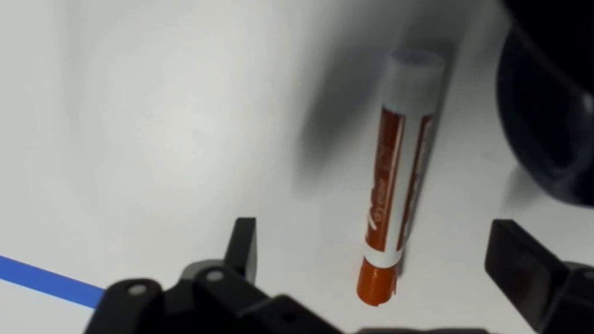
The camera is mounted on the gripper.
Check which of the spot at pixel 213,227 and the white table at 163,106 is farther from the camera.
Answer:
The spot at pixel 213,227
I'm checking: the orange-and-white marker at 397,179 further than 90 millimetres from the camera?
Answer:
Yes
Depth of the spot at pixel 106,154 from the viewer?
Answer:
197 millimetres
What depth would a depth sensor at the camera report for the spot at pixel 311,162?
Answer:
184 millimetres
Range to the spot at pixel 153,20?
Answer:
160 millimetres
Is the spot at pixel 369,97 more distant from the camera than 100 millimetres?
Answer:
Yes
please estimate depth for the spot at pixel 234,301
Answer:
101 millimetres
The spot at pixel 97,323 — depth?
Answer:
93 millimetres
